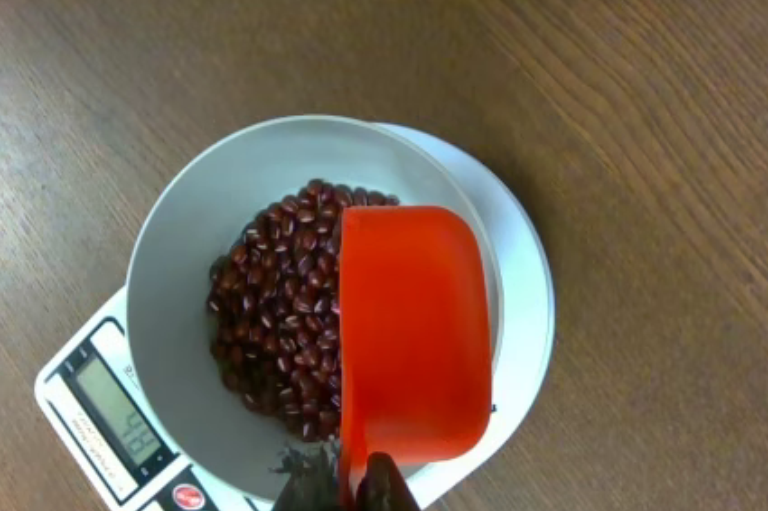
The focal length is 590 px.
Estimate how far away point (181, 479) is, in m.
0.255
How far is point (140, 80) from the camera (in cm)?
29.0
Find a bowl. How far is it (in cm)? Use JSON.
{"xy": [174, 251], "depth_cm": 20.5}
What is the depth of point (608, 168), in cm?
24.7
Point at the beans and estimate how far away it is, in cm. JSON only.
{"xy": [275, 304], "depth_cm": 21.9}
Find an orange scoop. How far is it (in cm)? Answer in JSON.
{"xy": [412, 333], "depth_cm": 10.8}
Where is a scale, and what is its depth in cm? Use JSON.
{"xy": [109, 416], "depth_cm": 26.4}
